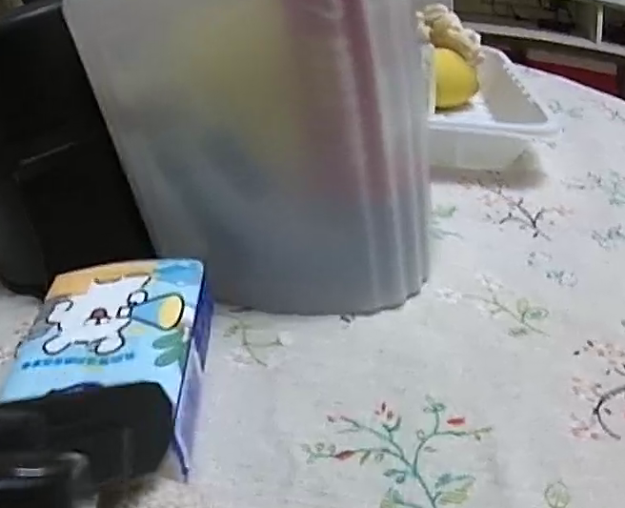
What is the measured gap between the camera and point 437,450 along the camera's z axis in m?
0.15

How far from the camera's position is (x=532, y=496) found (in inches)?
5.21

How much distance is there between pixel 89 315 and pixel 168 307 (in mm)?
24

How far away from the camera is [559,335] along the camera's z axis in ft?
0.60

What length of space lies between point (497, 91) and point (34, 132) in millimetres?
289

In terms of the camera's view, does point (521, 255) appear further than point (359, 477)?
Yes

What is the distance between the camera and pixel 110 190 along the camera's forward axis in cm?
21.0

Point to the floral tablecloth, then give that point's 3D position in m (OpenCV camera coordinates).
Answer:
(603, 446), at (0.084, 0.047, 0.145)

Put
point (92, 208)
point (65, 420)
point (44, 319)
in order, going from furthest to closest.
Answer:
1. point (92, 208)
2. point (44, 319)
3. point (65, 420)

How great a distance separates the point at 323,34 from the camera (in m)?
0.15

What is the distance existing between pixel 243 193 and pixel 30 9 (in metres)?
0.11

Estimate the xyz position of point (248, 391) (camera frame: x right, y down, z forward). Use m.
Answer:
(-0.019, 0.040, 0.168)

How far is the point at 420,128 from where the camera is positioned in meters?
0.19

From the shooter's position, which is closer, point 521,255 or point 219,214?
point 219,214

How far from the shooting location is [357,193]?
6.90 inches

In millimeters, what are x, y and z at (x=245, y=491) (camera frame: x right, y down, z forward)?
(-16, 59, 138)

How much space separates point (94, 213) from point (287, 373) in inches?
3.82

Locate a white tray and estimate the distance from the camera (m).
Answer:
[493, 127], 0.262 m

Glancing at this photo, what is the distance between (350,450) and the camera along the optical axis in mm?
147
